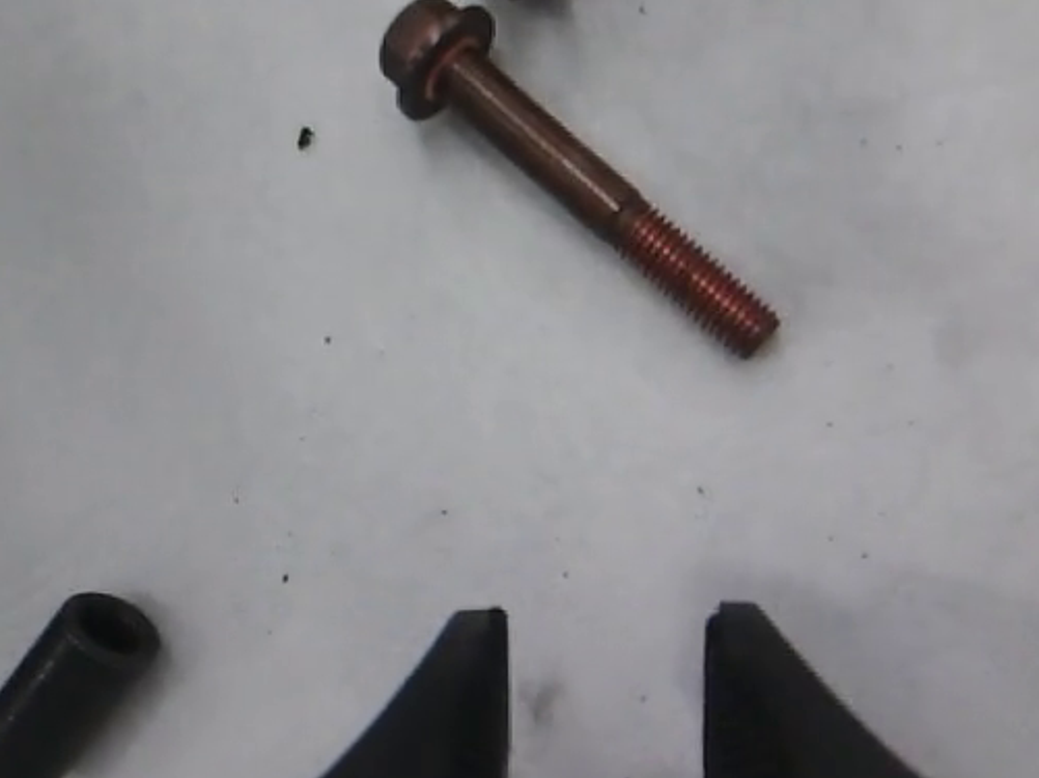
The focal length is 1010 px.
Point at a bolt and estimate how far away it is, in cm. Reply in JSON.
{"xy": [577, 175], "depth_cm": 15.5}
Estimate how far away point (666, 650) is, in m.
0.16
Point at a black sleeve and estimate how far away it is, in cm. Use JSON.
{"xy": [57, 700], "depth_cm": 17.1}
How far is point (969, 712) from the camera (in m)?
0.15
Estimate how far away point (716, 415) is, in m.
0.16
